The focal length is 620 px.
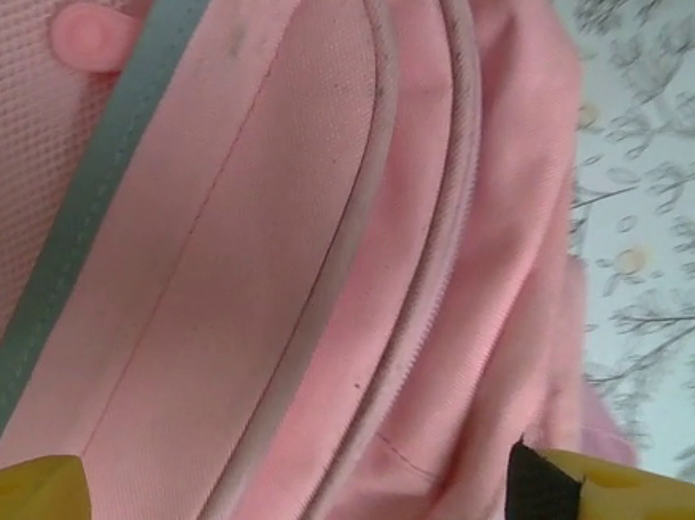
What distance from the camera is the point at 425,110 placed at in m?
0.15

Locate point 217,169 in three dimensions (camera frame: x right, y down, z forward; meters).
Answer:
(-0.028, -0.019, 0.129)

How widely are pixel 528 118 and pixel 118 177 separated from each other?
9.5 centimetres

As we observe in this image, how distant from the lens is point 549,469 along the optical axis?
8.4 centimetres

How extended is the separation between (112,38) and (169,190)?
0.03 m

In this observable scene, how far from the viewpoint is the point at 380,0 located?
4.94 inches

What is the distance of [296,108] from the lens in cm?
12.8

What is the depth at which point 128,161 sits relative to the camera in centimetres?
12.5

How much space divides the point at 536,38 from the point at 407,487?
116 mm

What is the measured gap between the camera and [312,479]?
0.15 meters

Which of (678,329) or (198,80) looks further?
(678,329)

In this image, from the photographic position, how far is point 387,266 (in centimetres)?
14.9

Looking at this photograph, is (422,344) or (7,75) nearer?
(7,75)

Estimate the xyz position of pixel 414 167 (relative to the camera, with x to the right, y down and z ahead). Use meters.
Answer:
(0.016, -0.022, 0.150)

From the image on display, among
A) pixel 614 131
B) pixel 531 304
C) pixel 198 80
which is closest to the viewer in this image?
pixel 198 80

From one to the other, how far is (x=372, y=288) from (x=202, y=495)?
0.06 m

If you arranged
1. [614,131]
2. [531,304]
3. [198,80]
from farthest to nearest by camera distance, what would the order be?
1. [614,131]
2. [531,304]
3. [198,80]

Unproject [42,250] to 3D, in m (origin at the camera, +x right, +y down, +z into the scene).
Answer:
(-0.067, -0.002, 0.130)

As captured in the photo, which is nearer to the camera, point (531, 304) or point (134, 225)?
point (134, 225)

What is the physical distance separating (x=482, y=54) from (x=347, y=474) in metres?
0.11

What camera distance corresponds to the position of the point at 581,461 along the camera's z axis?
0.09m

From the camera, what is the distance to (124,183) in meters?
0.13

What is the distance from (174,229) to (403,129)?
0.193ft
